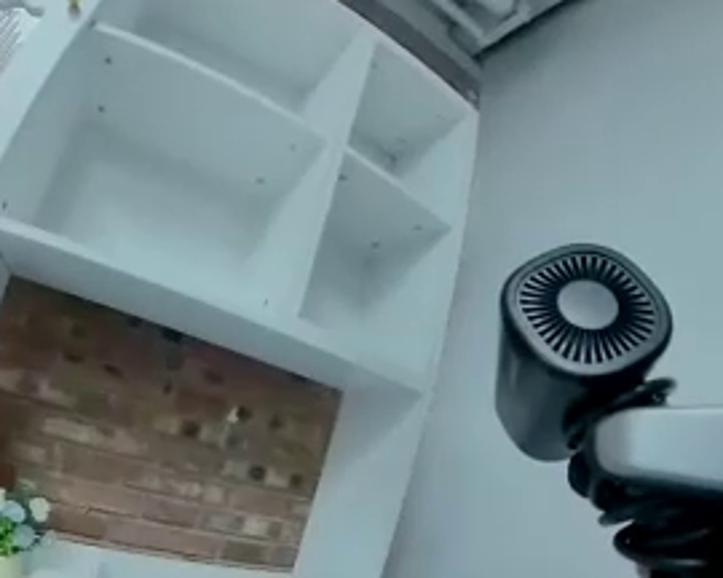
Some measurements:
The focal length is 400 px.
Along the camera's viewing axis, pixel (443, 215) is 86.1 cm out.
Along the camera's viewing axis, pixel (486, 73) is 160.7 cm out.
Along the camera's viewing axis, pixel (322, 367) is 71.4 cm out.
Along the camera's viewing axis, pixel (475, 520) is 84.4 cm out.
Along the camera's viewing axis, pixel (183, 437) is 70.3 cm out.
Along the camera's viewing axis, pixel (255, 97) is 60.5 cm out.
